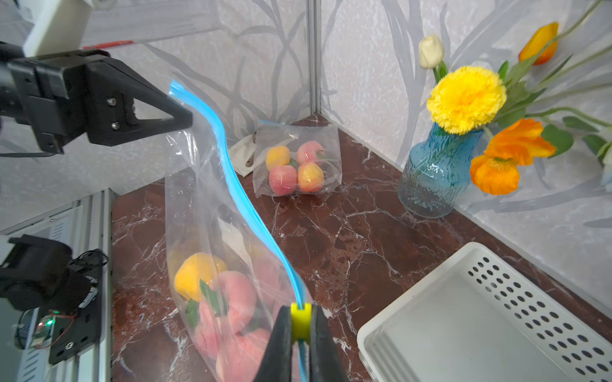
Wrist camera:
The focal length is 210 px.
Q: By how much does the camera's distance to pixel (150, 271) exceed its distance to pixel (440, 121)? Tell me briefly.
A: 17.0 cm behind.
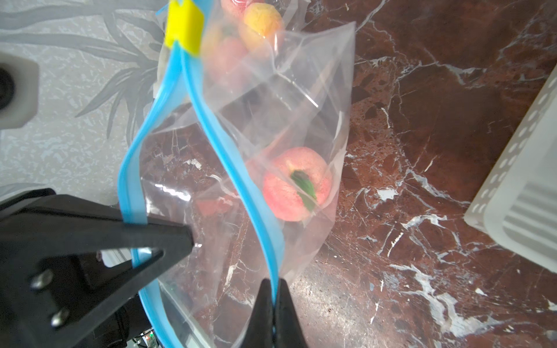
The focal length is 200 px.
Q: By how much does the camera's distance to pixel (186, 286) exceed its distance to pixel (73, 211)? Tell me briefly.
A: 27.2 cm behind.
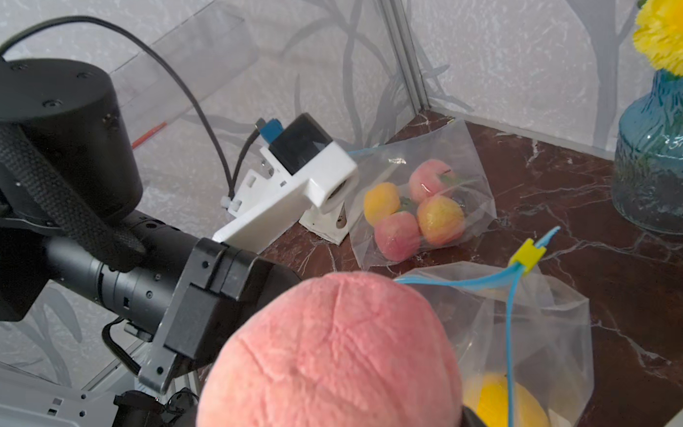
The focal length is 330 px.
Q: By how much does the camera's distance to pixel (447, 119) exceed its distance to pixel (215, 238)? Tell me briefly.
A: 57.3 cm behind.
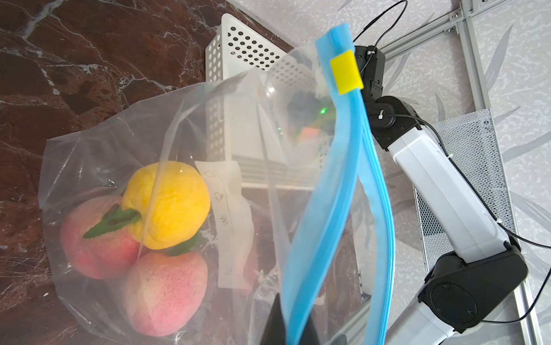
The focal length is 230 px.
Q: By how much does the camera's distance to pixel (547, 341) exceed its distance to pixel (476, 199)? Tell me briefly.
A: 18.1 cm behind.
